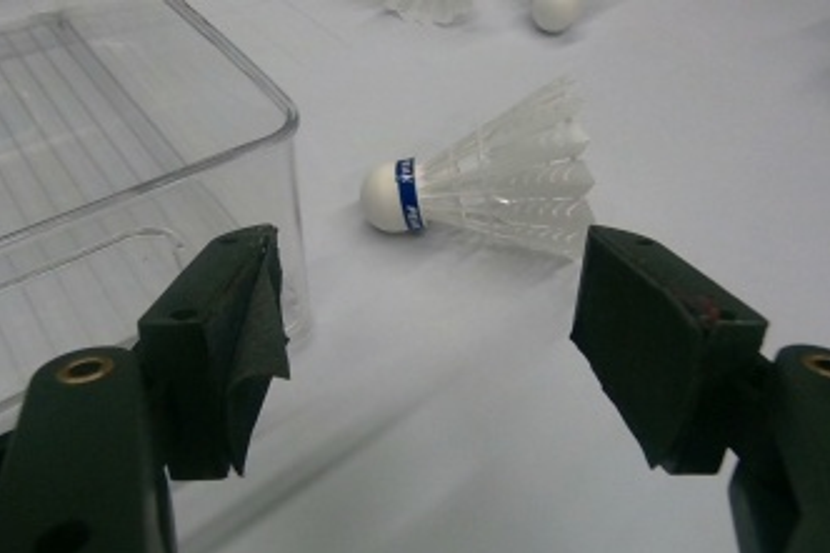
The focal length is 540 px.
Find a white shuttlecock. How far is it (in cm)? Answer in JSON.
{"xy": [503, 186], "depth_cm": 17.8}
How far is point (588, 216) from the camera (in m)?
0.170
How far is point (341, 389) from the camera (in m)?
0.169
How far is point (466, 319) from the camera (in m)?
0.188
